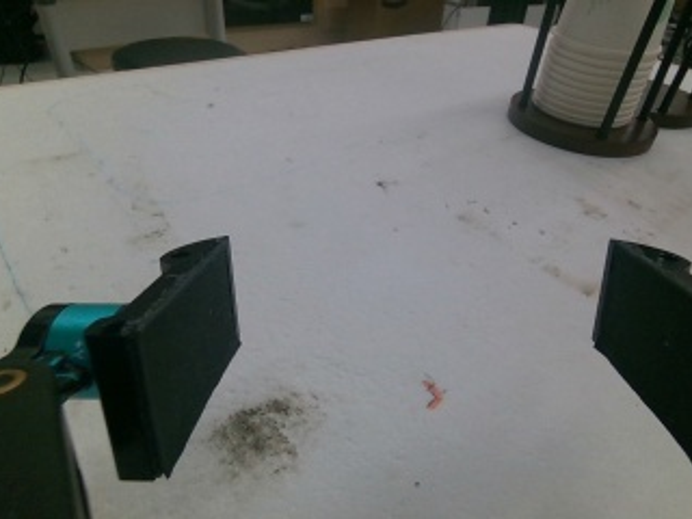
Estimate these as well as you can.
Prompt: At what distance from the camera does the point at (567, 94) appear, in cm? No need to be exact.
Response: 31

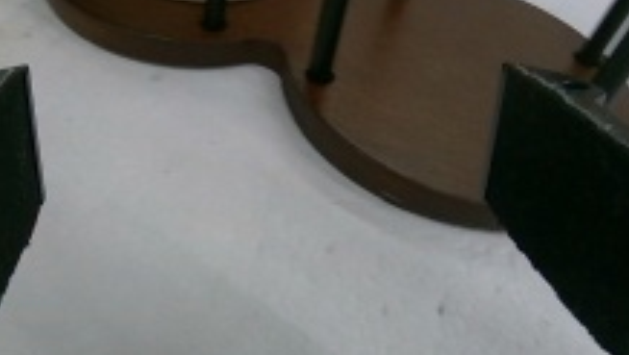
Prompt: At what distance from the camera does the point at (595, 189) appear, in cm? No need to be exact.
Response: 9

